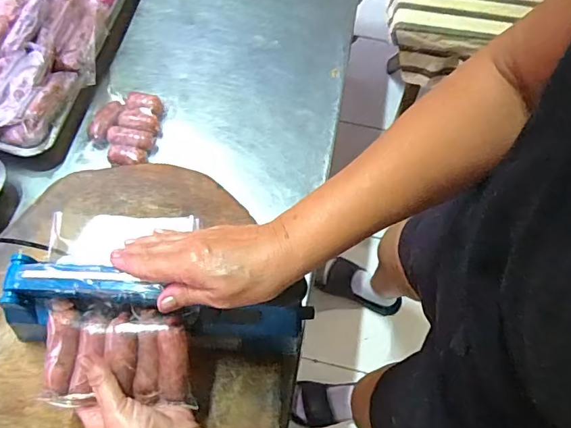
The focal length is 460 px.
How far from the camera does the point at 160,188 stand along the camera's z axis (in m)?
0.576

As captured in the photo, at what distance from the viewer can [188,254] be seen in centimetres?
36.5

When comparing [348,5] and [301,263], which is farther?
[348,5]

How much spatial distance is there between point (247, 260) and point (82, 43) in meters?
0.510

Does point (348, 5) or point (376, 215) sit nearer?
point (376, 215)

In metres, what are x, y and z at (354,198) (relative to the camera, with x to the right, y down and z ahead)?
(0.053, -0.012, 0.367)

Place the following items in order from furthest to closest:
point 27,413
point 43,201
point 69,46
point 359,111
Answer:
1. point 359,111
2. point 69,46
3. point 43,201
4. point 27,413

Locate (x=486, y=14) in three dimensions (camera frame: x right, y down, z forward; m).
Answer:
(0.325, -0.326, 0.783)

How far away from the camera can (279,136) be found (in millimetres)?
736

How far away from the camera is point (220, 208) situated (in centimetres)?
57.6

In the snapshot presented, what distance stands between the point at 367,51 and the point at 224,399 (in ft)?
4.781

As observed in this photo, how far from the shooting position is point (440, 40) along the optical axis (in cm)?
77.2

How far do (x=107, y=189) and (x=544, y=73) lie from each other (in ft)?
1.544

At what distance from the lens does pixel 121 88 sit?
0.723m

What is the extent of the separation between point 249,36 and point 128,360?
2.011 ft

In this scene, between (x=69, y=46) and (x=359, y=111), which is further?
(x=359, y=111)

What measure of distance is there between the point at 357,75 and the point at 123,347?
4.735 feet

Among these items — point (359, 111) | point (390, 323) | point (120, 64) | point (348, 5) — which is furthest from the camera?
point (359, 111)

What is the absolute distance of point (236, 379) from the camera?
47.9 centimetres

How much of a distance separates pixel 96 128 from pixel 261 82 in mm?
281

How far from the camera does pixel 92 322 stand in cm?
40.8

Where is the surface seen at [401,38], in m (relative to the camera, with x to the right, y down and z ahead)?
(0.188, -0.288, 0.771)

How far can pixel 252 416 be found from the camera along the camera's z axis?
0.467m
